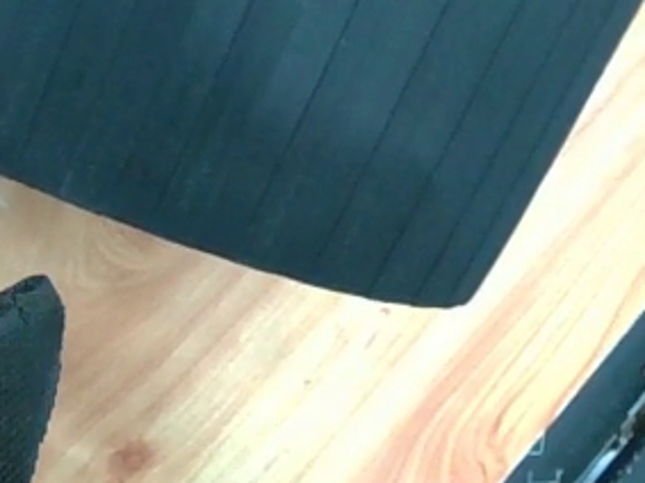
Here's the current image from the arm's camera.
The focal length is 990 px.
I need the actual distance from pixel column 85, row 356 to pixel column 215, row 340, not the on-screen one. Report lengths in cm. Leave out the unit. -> 4.3
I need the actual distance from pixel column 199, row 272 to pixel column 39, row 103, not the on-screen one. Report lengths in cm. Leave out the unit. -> 20.3
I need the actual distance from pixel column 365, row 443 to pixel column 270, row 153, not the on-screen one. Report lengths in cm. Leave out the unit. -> 23.6
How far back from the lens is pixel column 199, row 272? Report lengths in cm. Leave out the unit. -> 33.2
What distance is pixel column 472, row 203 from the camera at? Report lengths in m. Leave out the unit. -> 0.156
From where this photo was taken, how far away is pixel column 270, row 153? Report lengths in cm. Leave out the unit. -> 13.7
